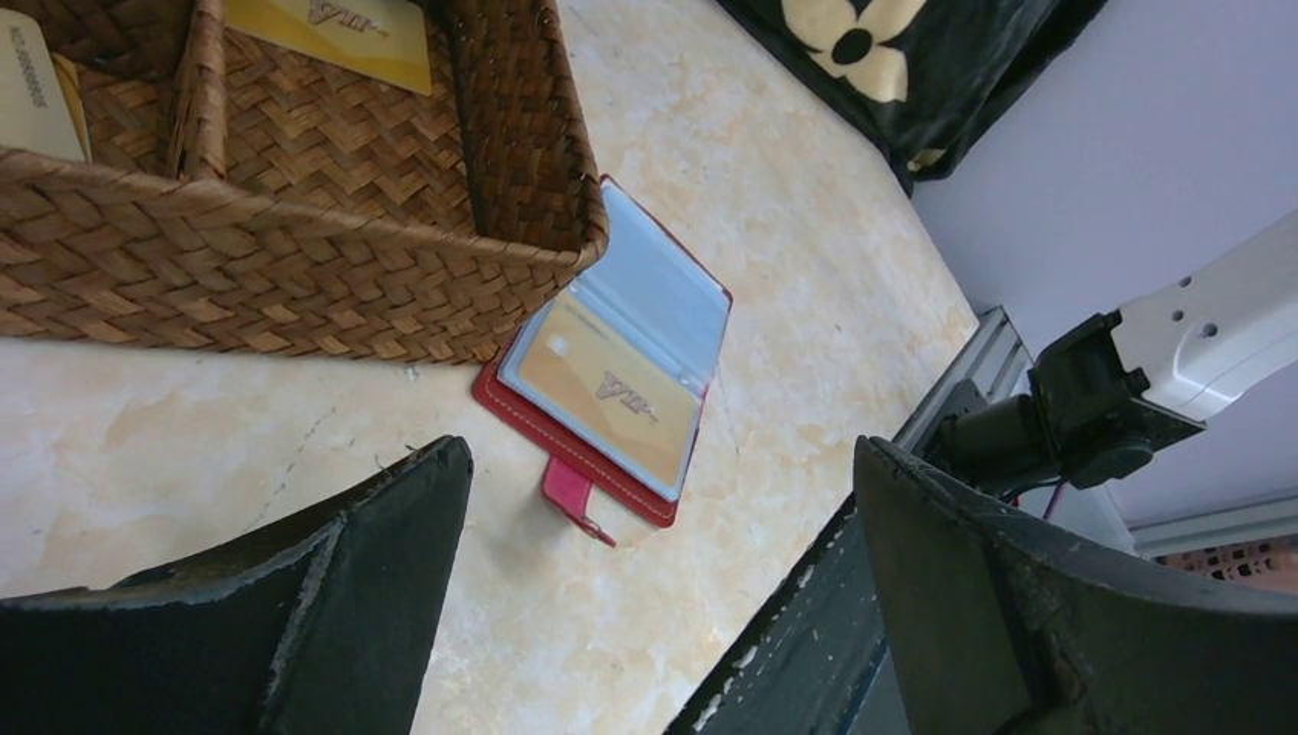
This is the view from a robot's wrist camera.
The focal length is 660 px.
Which way should a wrist camera swing, right or left, to re-center its view from the yellow card at 363,34 to the gold credit card at 583,368? -> right
If the image's left-right axis were kept as is, which side of the yellow card at 363,34 would the gold credit card at 583,368 be on: left or right? -> right
With scissors working down from the picture's top, which of the gold credit card at 583,368 or the yellow card at 363,34 do they reach first? -> the yellow card
